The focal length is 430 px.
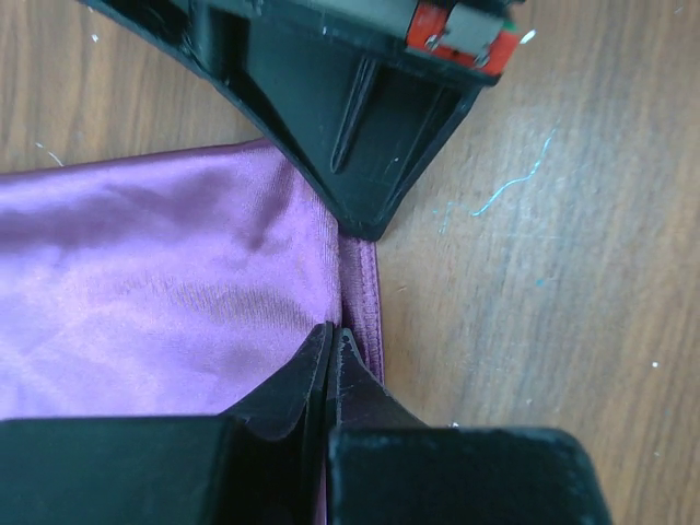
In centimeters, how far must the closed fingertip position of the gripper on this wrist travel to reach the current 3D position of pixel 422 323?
4.0

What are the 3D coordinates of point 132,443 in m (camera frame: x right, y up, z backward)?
(-0.017, -0.013, -0.032)

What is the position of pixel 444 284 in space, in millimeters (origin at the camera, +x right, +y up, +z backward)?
(34, -7, -167)

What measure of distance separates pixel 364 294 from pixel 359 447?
0.442 feet

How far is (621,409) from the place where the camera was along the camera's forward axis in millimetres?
162

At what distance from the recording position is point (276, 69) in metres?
0.111

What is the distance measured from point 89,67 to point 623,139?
0.713 feet

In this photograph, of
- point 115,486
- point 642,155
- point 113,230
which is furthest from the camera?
point 113,230

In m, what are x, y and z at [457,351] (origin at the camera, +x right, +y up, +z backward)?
(0.040, -0.034, -0.169)

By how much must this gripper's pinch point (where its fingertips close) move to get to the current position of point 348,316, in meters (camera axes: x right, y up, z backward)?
(0.005, 0.004, -0.020)

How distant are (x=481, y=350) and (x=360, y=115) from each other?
0.335 ft

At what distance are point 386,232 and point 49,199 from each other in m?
0.138

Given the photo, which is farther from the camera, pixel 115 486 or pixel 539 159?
pixel 539 159

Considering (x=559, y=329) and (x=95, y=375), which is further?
(x=95, y=375)

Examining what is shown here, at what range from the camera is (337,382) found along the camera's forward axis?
9.4 centimetres

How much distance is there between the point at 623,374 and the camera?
16.1 cm

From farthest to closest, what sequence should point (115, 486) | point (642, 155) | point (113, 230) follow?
point (113, 230) → point (642, 155) → point (115, 486)

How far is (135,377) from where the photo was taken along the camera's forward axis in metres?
0.184

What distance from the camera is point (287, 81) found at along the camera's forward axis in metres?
0.113

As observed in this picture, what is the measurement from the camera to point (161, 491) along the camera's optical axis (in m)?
0.030

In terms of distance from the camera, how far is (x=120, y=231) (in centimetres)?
17.5

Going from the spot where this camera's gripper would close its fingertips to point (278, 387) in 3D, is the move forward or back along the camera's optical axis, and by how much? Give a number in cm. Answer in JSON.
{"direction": "back", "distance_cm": 5.8}

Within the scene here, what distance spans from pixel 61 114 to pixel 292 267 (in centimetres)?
12.3

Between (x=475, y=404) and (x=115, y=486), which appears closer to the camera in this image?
(x=115, y=486)

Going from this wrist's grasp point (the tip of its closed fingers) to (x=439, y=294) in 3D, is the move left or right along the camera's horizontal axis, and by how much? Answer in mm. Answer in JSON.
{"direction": "right", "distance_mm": 40}

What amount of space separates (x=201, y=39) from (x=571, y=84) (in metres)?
0.130

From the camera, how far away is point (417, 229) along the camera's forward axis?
167 millimetres
